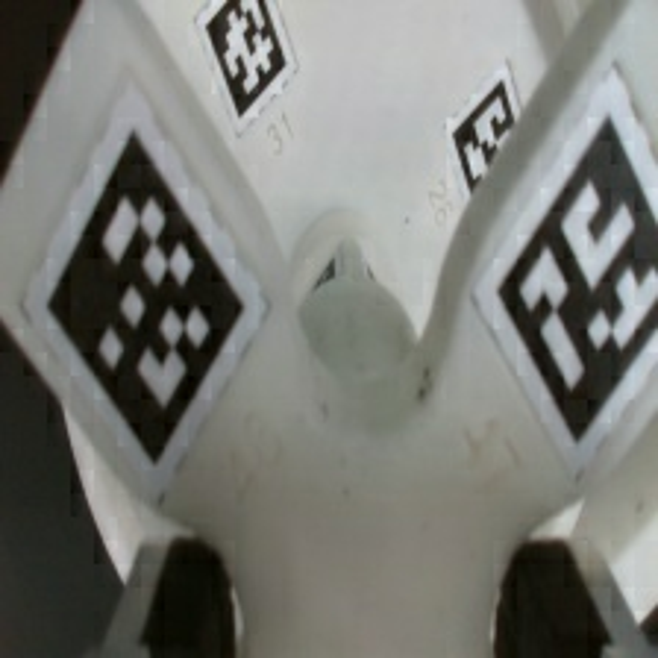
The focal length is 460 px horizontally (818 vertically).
* **closer to viewer the point at (409, 113) vs the point at (486, 474):** the point at (486, 474)
* **the point at (104, 577) ↔ the point at (327, 571) distance:** 16 cm
* **proximity winner the point at (104, 577) vs the point at (327, 571):** the point at (327, 571)
